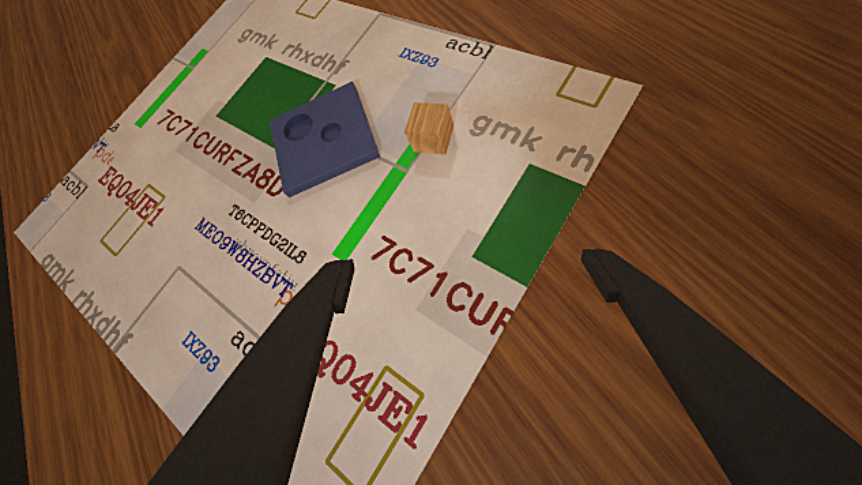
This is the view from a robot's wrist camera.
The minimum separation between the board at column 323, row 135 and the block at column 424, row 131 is 2.7 cm.
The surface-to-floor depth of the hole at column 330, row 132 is 0.5 cm.
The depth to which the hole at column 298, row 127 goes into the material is 0.7 cm.
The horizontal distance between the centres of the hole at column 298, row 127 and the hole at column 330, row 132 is 3.3 cm.
